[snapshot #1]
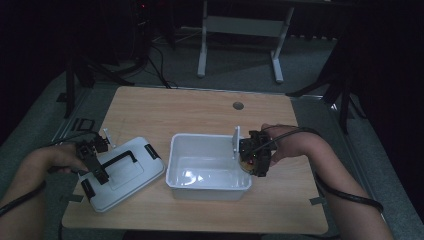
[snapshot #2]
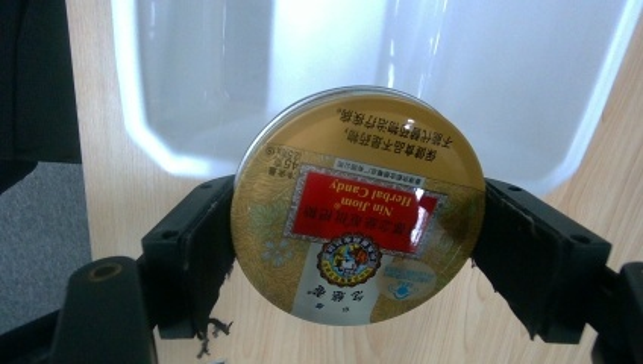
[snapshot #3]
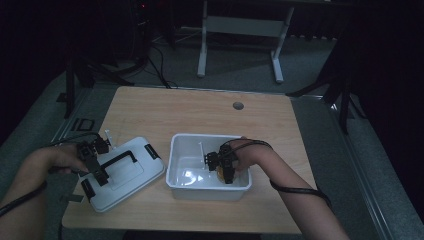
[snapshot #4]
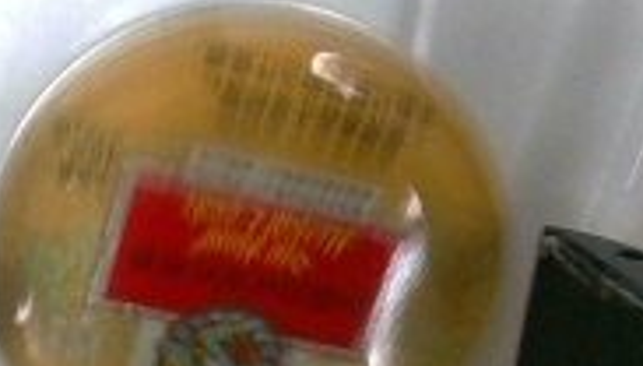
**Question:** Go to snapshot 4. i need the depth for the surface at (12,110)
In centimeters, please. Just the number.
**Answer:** 11

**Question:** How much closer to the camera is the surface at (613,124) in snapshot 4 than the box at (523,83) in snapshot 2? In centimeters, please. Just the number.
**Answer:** 12

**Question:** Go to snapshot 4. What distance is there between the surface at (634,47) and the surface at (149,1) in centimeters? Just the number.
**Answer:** 8

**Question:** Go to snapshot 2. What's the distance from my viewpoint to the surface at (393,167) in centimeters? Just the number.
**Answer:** 8

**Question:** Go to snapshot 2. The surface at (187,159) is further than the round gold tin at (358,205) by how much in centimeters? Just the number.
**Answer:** 16

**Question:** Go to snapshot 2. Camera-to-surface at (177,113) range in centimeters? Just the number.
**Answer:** 23

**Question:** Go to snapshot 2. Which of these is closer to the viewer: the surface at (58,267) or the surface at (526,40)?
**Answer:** surface at (526,40)

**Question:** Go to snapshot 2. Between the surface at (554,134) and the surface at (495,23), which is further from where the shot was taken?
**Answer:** surface at (554,134)

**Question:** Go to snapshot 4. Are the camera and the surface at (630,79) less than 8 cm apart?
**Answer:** no

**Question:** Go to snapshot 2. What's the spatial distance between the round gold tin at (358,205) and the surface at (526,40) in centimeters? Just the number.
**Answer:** 25

